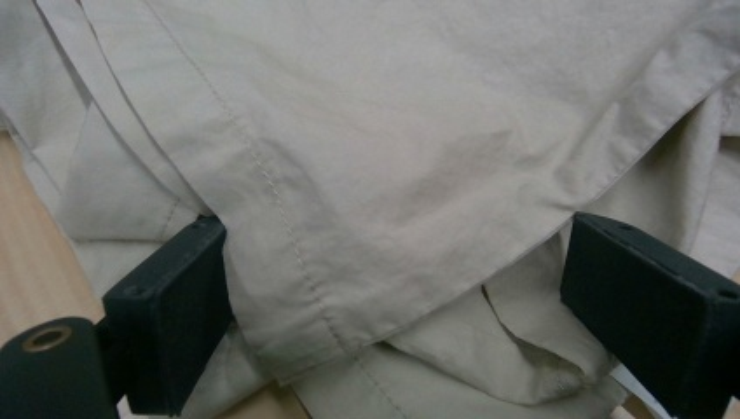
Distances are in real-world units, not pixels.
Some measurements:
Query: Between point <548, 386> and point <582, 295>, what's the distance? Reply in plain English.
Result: The Euclidean distance from point <548, 386> to point <582, 295> measures 2.5 centimetres.
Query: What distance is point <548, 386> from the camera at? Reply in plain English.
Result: Along the camera's viewing axis, point <548, 386> is 9.3 centimetres out.
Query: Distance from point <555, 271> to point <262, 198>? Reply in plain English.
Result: The real-world distance between point <262, 198> and point <555, 271> is approximately 8.1 centimetres.
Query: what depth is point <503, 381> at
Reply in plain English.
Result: In camera coordinates, point <503, 381> has a depth of 9.5 centimetres.
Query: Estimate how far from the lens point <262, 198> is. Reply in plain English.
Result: Measured from the camera, point <262, 198> is 8.9 centimetres away.
